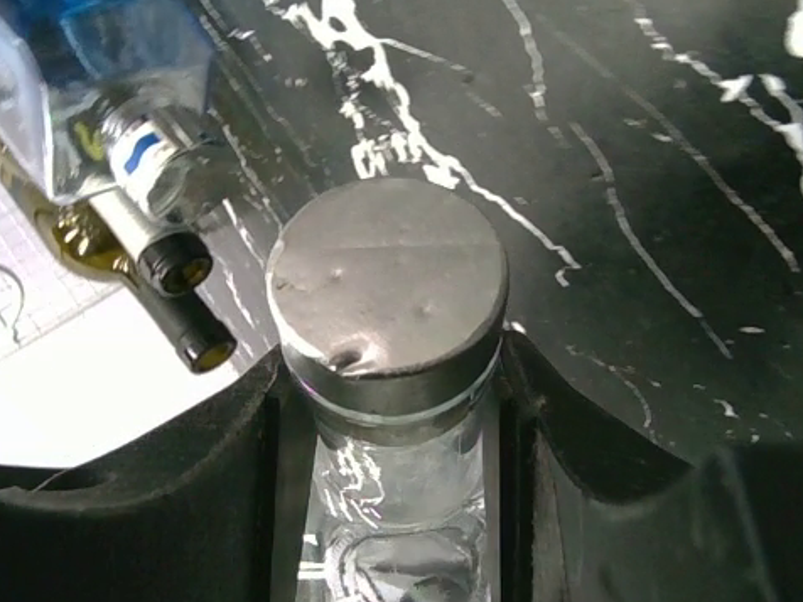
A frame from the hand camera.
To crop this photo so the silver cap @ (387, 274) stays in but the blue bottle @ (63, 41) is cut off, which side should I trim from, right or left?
left

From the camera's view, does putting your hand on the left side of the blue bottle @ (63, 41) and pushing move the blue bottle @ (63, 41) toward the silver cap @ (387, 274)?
yes

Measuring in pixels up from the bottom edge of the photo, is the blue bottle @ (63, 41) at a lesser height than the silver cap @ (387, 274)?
no

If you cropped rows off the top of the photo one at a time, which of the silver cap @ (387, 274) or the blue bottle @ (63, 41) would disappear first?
the blue bottle

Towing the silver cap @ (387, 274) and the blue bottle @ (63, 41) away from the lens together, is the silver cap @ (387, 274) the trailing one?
yes

